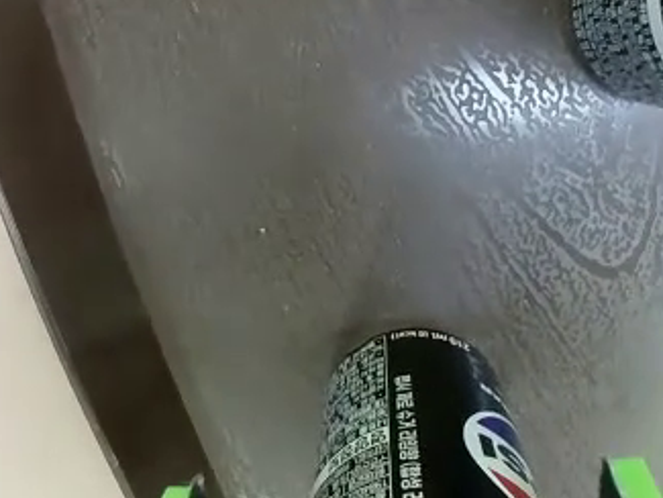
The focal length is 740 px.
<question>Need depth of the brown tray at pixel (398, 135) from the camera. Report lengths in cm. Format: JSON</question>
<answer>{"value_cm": 19}</answer>
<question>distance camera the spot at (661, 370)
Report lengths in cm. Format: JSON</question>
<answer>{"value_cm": 21}</answer>
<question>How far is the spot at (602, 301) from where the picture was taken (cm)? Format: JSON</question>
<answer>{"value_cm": 21}</answer>
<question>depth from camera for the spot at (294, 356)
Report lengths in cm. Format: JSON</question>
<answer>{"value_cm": 21}</answer>
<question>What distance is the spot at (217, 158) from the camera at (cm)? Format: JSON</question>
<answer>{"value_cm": 20}</answer>
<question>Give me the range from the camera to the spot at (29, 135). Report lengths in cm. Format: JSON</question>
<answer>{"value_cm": 18}</answer>
